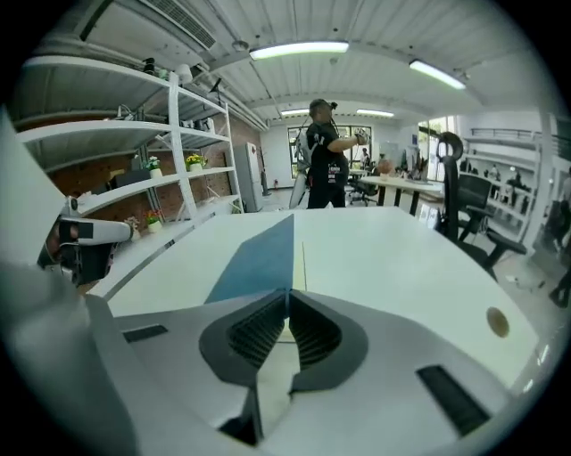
<question>The point at 384,261 is how far from the camera? Use cm. Answer in a sentence.</question>
<answer>The point at 384,261 appears at a camera distance of 21.9 cm.</answer>
<question>What's the depth to the point at 401,224? Use cm. Answer in a sentence.</question>
<answer>In camera coordinates, the point at 401,224 has a depth of 33.2 cm.</answer>
<question>What is the depth value of the point at 268,136? Use cm. Answer in a sentence.</question>
<answer>Measured from the camera, the point at 268,136 is 475.2 cm away.</answer>
<question>Between the point at 344,220 and the person near 323,152, what's closest to the camera? Answer in a sentence.</question>
<answer>Measured from the camera, the closer of the point at 344,220 and the person near 323,152 is the point at 344,220.</answer>
